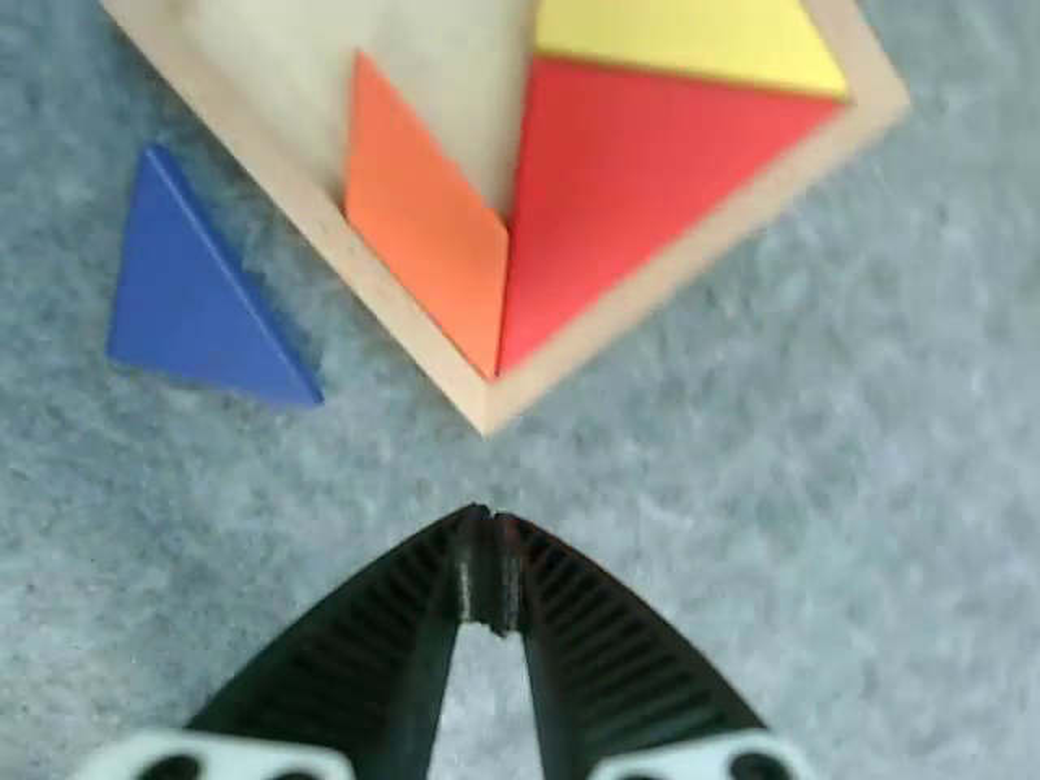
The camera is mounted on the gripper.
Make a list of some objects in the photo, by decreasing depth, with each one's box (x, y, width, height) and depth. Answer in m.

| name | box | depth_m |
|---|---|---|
| blue triangle block | [107, 145, 216, 261] | 0.160 |
| red triangle block | [499, 57, 346, 315] | 0.158 |
| wooden puzzle tray | [104, 0, 804, 434] | 0.158 |
| orange parallelogram block | [344, 52, 165, 325] | 0.157 |
| yellow block | [536, 0, 312, 98] | 0.155 |

